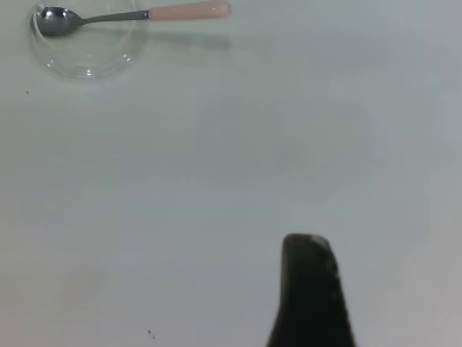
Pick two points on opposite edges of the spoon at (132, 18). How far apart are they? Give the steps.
Actual size ≈ 14.0 cm
Opposite edges: (35, 22), (227, 15)
Size in the image = √((227 - 35)² + (22 - 15)²) = 192 px
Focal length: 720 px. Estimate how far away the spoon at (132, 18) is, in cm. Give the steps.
Distance from the camera = focal length · actual size / size in the image = 720 · 14.0 / 192 = 52.5 cm
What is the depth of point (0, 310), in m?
0.436
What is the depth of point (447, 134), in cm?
50.4
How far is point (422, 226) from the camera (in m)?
0.472
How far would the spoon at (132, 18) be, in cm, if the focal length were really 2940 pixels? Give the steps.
Distance from the camera = focal length · actual size / size in the image = 2940 · 14.0 / 192 = 214.4 cm
